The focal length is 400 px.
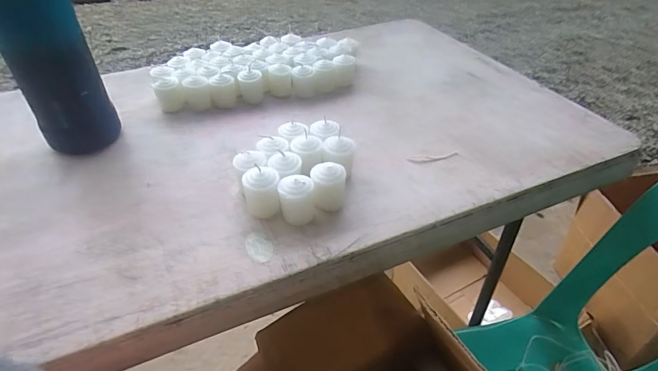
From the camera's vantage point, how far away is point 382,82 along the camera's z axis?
0.707m

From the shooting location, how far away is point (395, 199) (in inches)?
18.46

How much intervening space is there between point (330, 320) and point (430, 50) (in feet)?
1.847

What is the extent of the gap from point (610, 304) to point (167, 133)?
3.658 feet

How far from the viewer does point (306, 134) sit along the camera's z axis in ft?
1.610

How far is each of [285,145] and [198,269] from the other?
17.2 cm

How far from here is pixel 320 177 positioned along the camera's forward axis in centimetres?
42.3

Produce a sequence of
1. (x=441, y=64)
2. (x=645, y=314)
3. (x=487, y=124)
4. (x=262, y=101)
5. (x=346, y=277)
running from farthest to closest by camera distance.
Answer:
(x=645, y=314), (x=441, y=64), (x=262, y=101), (x=487, y=124), (x=346, y=277)

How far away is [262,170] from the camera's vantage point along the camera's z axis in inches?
16.93

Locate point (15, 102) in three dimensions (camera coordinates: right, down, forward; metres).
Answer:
(-0.504, -0.134, 0.649)

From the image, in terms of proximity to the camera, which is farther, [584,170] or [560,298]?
[560,298]

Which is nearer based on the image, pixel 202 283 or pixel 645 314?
pixel 202 283

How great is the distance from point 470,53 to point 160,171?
594 mm

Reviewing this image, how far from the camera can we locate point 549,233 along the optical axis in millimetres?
1470

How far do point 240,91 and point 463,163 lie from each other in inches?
14.02

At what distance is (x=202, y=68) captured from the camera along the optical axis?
0.635m

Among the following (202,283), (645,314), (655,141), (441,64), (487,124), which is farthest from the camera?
(655,141)

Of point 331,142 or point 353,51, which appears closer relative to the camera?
point 331,142

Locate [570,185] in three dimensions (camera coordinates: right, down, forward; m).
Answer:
(0.304, 0.000, 0.507)

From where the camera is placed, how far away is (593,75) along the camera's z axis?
226.9 centimetres

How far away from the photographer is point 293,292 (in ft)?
1.304

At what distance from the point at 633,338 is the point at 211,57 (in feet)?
3.750

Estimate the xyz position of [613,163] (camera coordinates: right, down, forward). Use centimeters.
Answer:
(37.4, -2.9, 52.9)
